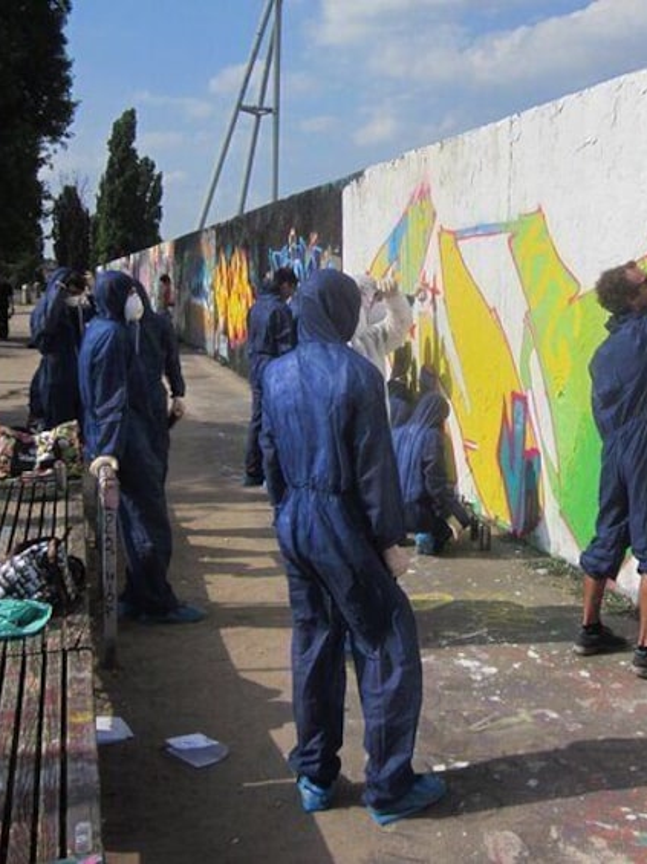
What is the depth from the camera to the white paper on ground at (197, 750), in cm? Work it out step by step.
Opposite edges: (169, 737), (221, 761)
Physical span across the view: about 21.3 cm
Span in the image = sqrt((221 - 169)^2 + (761 - 737)^2) = 57 px
Focal length: about 1020 px
Depth = focal length * physical span / span in the image = 1020 * 21.3 / 57 = 381.2 cm
